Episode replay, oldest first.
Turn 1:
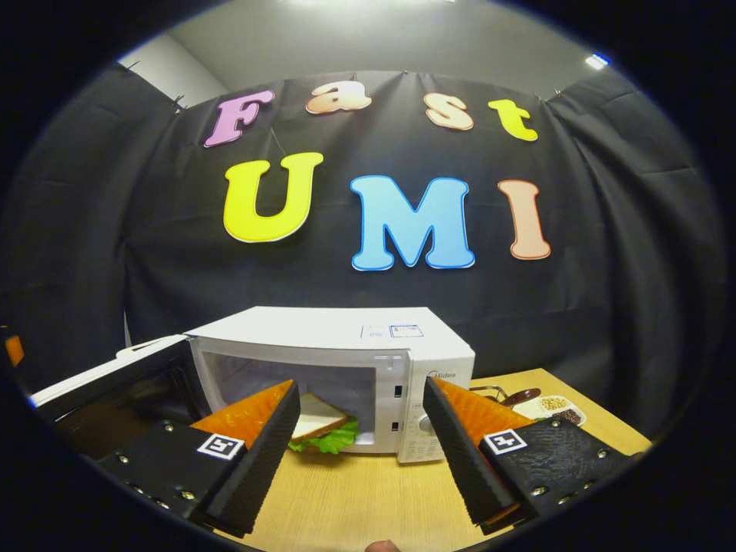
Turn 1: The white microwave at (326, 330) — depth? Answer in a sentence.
In camera coordinates, the white microwave at (326, 330) has a depth of 38.2 cm.
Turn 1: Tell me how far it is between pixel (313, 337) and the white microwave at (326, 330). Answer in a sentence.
The real-world distance between pixel (313, 337) and the white microwave at (326, 330) is approximately 5.2 cm.
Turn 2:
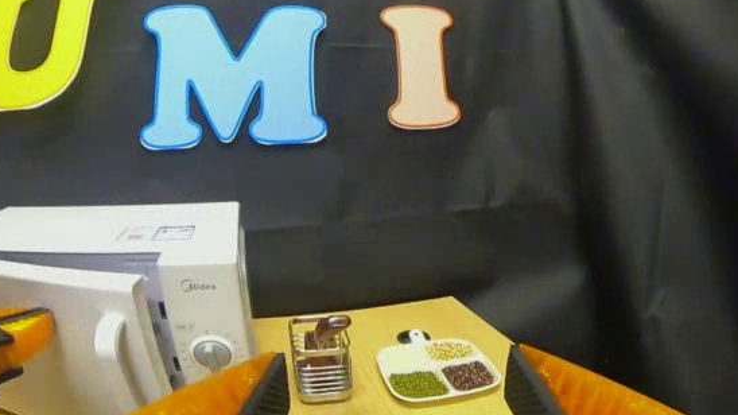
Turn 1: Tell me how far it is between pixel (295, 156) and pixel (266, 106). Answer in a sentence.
The direct distance between pixel (295, 156) and pixel (266, 106) works out to 37.0 cm.
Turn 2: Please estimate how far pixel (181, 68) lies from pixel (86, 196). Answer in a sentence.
Between pixel (181, 68) and pixel (86, 196), the distance is 32.6 cm.
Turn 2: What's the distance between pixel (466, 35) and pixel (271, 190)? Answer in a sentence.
A string stretched from pixel (466, 35) to pixel (271, 190) would measure 57.6 cm.
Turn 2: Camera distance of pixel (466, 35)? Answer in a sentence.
From the look of it, pixel (466, 35) is 88.7 cm from the camera.
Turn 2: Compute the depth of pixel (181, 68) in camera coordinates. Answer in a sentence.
The estimated depth of pixel (181, 68) from the camera is 71.8 cm.
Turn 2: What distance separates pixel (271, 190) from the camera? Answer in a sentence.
Pixel (271, 190) appears at a camera distance of 80.4 cm.
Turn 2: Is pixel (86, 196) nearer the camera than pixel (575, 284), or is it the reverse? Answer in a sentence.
Looking at pixel (86, 196) and pixel (575, 284), the camera sits closer to pixel (86, 196).
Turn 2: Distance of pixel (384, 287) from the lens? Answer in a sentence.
Looking through the camera, pixel (384, 287) is about 88.5 cm away.
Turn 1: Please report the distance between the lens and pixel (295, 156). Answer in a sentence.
The camera depth at pixel (295, 156) is 68.0 cm.
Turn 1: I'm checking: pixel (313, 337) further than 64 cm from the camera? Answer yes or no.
no
